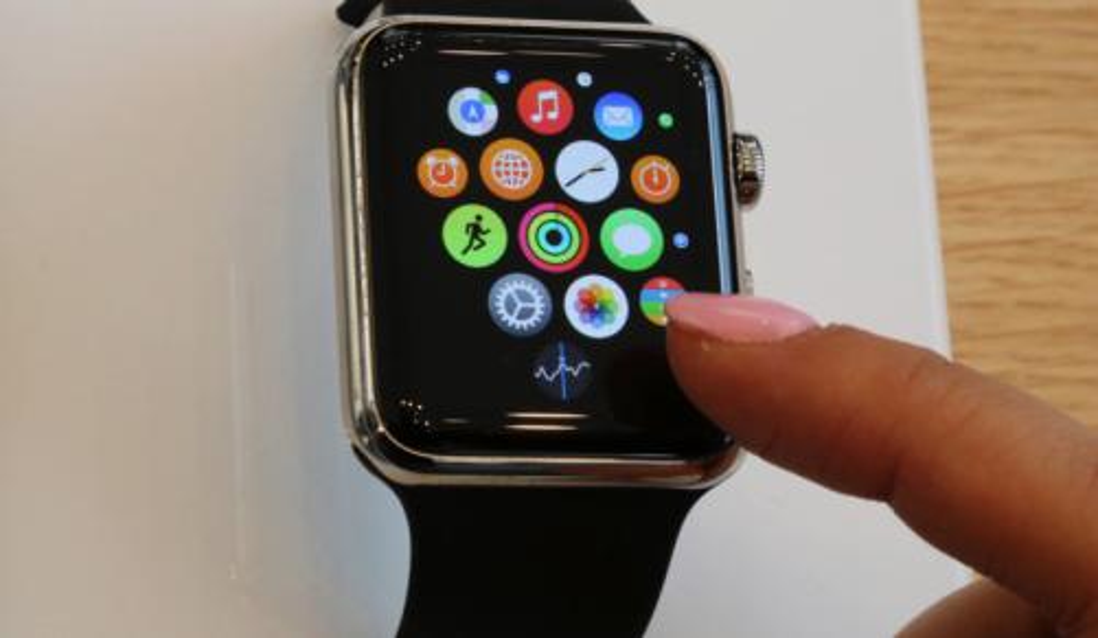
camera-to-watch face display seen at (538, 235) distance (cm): 22
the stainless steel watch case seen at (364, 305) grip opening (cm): 4
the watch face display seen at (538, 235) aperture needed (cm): 3
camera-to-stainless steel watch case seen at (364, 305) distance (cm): 22
